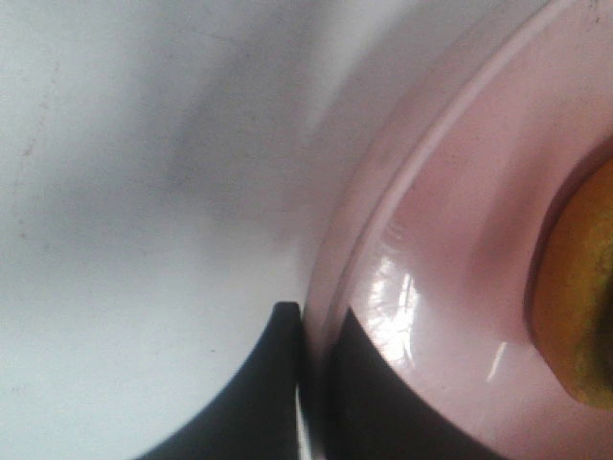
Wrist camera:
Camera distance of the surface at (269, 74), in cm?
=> 13.3 cm.
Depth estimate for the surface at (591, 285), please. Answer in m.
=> 0.133 m.
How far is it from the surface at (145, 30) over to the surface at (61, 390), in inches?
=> 4.2 in.
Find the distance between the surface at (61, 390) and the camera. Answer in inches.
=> 5.7 in.
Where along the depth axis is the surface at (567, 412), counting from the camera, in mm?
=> 157 mm.
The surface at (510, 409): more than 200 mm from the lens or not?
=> No.
